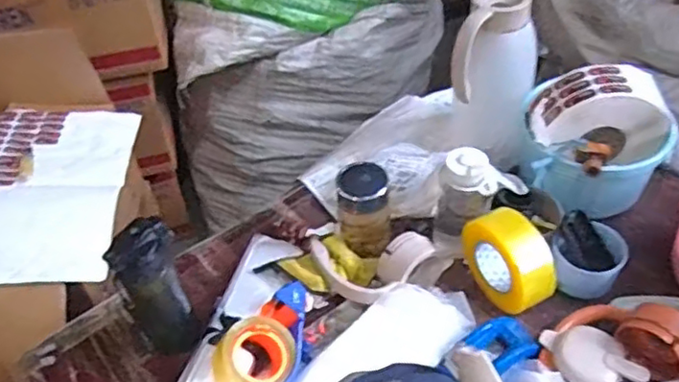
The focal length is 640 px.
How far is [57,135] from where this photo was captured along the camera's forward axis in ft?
3.746

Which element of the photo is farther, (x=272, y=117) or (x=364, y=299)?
(x=272, y=117)

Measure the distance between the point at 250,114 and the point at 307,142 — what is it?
0.147m

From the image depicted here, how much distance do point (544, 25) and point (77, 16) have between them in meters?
1.098

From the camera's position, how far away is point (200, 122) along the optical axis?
150.6cm

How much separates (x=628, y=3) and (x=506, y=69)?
0.522 metres

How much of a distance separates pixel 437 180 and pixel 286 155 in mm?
689

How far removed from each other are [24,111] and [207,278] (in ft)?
1.736

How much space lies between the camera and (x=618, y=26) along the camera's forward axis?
138.3 cm

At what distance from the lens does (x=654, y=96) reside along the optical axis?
90.5cm

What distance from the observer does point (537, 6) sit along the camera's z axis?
64.88 inches

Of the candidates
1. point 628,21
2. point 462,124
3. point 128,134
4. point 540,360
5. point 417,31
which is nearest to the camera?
point 540,360

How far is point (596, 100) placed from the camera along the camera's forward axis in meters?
0.887

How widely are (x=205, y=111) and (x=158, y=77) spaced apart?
17.0cm

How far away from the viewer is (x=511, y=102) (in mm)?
1006

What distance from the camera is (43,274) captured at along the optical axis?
0.984m

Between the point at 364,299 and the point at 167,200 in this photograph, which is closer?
the point at 364,299

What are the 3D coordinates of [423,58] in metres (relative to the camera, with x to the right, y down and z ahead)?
(0.205, -0.324, 1.555)

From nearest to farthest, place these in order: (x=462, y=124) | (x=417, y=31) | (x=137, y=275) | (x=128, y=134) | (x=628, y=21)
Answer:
(x=137, y=275) → (x=462, y=124) → (x=128, y=134) → (x=628, y=21) → (x=417, y=31)

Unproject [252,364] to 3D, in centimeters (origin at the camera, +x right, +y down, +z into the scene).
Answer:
(-10.8, 21.5, 79.3)

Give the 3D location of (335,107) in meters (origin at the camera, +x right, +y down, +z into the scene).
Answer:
(-0.010, -0.190, 1.447)

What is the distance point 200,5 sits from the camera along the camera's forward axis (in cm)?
133.1

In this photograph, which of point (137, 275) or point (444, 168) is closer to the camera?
point (137, 275)
